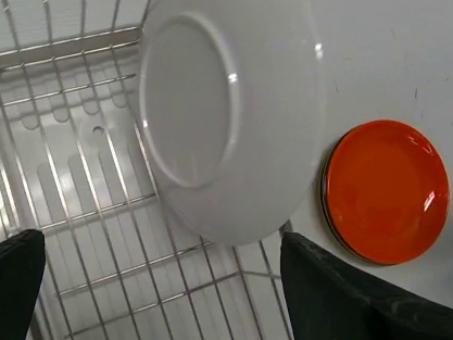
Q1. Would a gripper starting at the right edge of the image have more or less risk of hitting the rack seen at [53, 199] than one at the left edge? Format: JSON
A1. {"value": "less"}

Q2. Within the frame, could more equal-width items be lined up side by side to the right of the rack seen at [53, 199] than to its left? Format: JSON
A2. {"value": "yes"}

